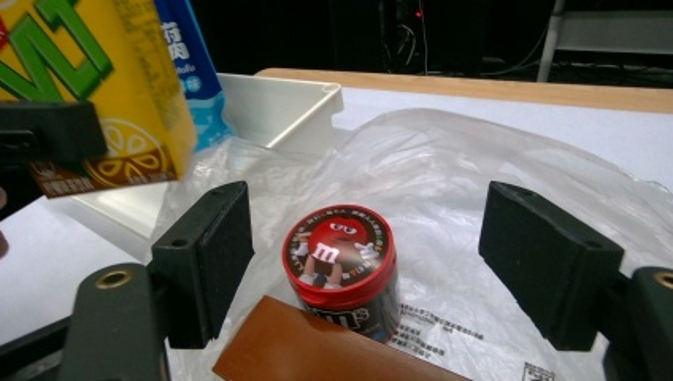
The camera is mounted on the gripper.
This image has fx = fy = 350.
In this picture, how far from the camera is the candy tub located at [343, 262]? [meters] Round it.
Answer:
0.18
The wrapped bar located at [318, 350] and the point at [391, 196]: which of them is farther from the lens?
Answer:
point at [391, 196]
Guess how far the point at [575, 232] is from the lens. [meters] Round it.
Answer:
0.07
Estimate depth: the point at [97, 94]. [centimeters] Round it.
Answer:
14
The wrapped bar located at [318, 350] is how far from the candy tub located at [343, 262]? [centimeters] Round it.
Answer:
4
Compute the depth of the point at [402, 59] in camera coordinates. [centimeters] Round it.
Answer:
189
